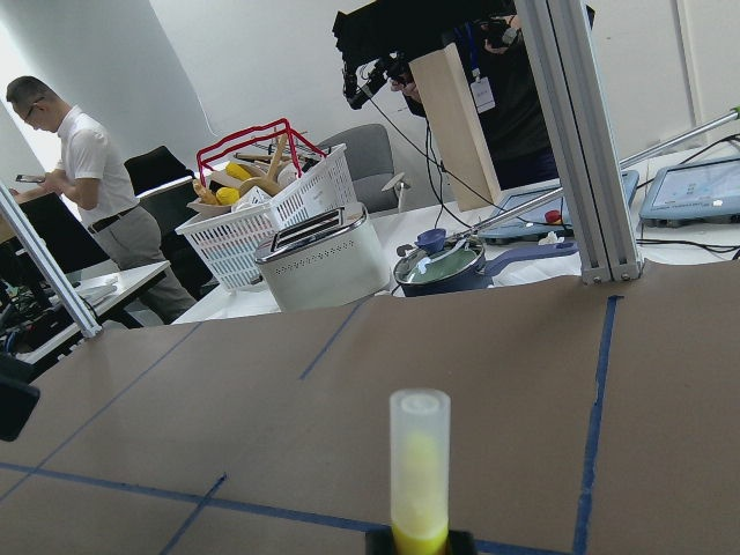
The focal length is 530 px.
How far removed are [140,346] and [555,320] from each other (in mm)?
863

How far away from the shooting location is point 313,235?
1.070m

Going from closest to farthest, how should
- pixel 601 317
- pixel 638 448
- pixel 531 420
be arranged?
pixel 638 448
pixel 531 420
pixel 601 317

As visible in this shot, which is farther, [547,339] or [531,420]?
[547,339]

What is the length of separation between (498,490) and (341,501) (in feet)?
0.509

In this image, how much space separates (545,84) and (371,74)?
37.81 inches

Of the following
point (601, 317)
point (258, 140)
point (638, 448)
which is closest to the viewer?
point (638, 448)

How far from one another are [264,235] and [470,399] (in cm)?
87.3

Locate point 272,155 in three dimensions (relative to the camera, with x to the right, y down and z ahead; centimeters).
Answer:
(-28.3, -34.4, 152.7)

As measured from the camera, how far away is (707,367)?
19.38 inches

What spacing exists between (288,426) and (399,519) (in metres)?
0.547

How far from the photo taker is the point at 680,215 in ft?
2.958

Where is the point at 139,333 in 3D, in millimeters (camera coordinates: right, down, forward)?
(-524, 131, 1208)

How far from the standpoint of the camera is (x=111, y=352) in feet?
3.836

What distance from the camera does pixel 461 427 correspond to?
1.791 feet

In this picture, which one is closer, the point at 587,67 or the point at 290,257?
the point at 587,67

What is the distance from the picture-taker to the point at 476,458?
19.79 inches

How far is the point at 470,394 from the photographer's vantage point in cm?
58.6

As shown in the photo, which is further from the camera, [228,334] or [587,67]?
[228,334]

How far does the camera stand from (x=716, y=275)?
0.599 meters

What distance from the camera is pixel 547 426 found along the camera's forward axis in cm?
50.4

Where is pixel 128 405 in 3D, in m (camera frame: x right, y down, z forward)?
(-0.407, 0.218, 0.898)

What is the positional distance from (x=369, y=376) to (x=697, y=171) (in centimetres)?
76.7
